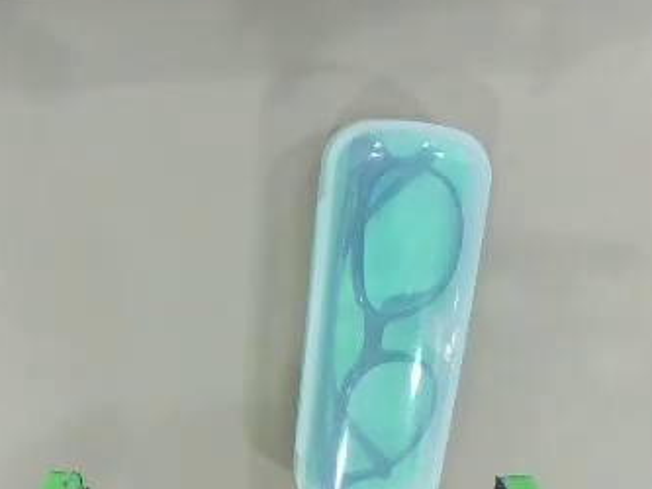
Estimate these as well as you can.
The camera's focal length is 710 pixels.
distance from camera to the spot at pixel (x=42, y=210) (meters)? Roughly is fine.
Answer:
Depth: 0.24 meters.
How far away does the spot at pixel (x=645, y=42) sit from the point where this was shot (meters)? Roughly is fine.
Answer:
0.27 meters or so.
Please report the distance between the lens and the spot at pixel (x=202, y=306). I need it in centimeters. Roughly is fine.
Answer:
The spot at pixel (x=202, y=306) sits about 27 centimeters away.
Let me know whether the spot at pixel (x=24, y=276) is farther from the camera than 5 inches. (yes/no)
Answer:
Yes.
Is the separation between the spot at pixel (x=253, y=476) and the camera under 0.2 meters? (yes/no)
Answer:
No.
